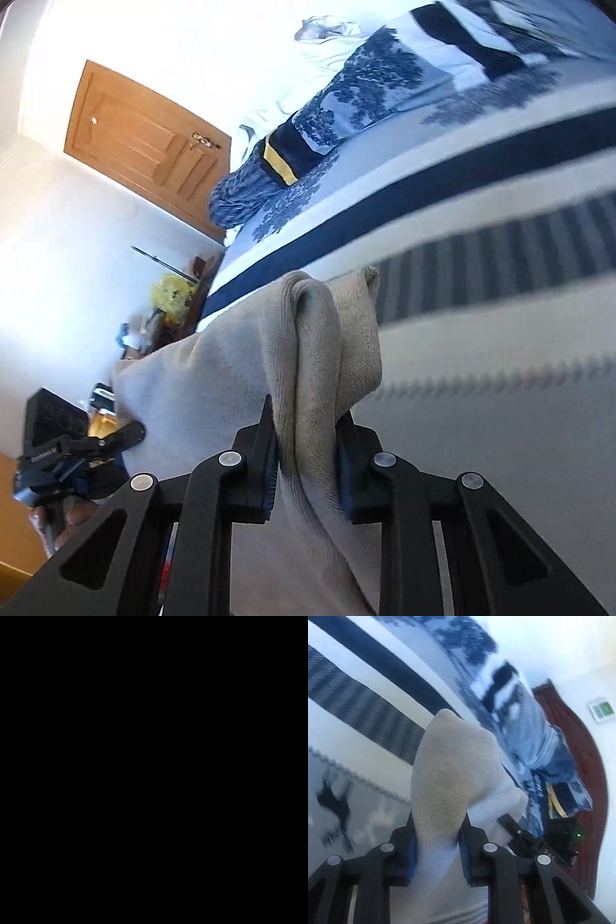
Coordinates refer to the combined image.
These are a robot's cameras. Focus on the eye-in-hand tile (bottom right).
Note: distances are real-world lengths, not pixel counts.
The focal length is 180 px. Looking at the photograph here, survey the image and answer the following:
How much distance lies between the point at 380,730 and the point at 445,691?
1.008 feet

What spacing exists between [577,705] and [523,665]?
76.2 cm

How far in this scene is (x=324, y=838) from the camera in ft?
0.52

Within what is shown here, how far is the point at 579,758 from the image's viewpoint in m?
1.41

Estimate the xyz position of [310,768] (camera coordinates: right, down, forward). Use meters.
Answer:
(-0.188, -0.001, 0.163)

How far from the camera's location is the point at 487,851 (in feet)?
0.25

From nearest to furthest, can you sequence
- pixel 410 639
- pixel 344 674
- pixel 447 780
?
pixel 447 780, pixel 344 674, pixel 410 639

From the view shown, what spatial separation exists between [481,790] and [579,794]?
1.32 m

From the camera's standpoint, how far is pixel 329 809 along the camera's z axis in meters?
0.17

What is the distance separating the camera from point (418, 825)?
0.352ft

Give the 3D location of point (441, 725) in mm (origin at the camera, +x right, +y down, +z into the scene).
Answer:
(-16, -37, 143)

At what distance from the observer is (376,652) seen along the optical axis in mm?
307

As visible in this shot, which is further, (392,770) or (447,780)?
(392,770)

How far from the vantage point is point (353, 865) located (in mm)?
62

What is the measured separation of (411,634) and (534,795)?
101.3cm

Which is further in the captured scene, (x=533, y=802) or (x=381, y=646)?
(x=533, y=802)

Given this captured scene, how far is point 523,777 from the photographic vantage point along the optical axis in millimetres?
1017
